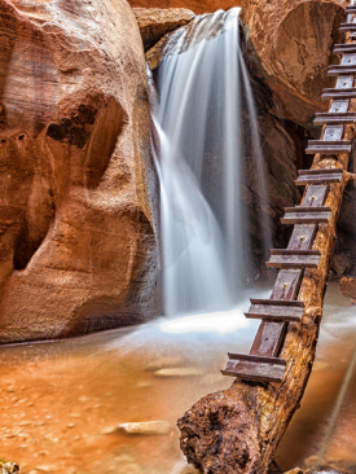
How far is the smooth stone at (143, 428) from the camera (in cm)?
331.8
